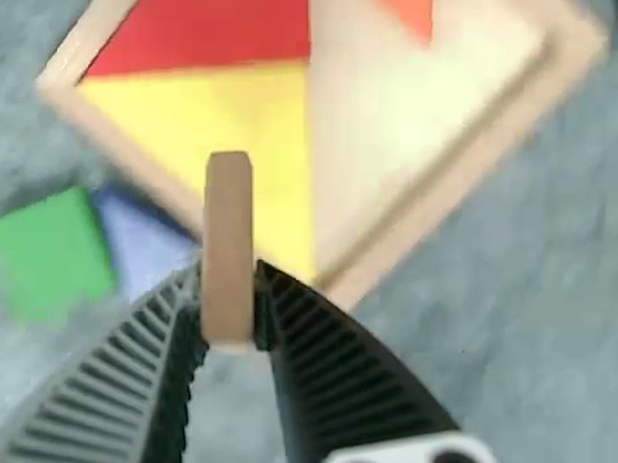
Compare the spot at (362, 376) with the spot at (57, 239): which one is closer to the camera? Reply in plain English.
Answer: Between the spot at (57, 239) and the spot at (362, 376), the nearer to the camera turns out to be the spot at (362, 376).
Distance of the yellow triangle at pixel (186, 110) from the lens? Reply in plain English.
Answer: From the viewpoint of this photo, the yellow triangle at pixel (186, 110) is 17.3 cm away.
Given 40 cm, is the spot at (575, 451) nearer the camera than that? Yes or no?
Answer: yes
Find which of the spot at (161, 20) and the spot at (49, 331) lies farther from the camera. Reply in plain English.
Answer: Of the two, the spot at (161, 20) and the spot at (49, 331), the farther is the spot at (49, 331).
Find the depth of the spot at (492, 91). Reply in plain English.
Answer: The camera is separated from the spot at (492, 91) by 18.2 cm.
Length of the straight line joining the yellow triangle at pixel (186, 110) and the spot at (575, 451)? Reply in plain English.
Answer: Going straight from the yellow triangle at pixel (186, 110) to the spot at (575, 451) covers 18.3 cm.
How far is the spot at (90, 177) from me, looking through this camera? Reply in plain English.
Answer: The spot at (90, 177) appears at a camera distance of 18.8 cm.
